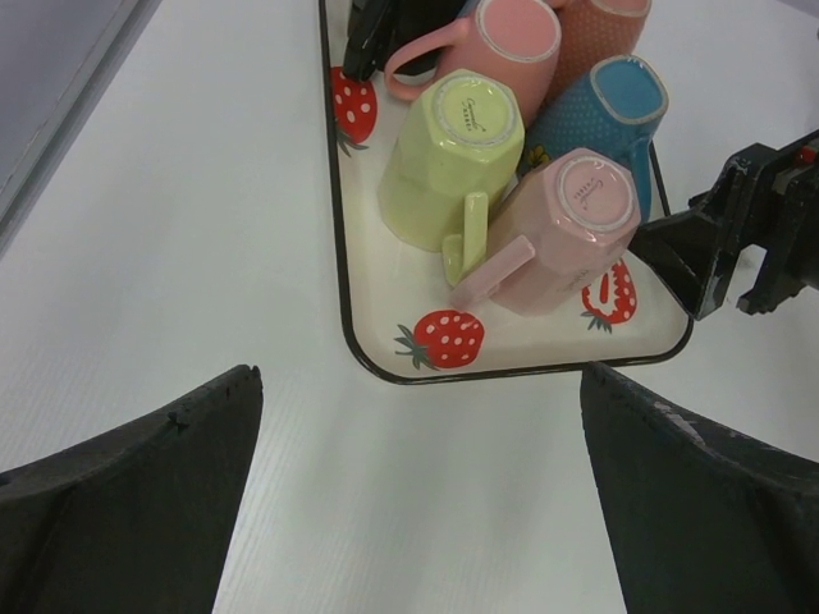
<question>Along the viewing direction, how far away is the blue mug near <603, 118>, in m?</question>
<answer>0.345 meters</answer>
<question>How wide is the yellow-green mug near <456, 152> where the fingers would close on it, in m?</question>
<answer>0.069 meters</answer>
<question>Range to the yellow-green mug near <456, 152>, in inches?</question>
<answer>12.0 inches</answer>
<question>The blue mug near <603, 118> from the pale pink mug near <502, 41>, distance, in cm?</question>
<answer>7.9 centimeters</answer>
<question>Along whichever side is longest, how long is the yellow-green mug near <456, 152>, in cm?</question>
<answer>12.3 centimeters</answer>
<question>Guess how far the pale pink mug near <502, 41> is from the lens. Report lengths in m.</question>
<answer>0.339 meters</answer>
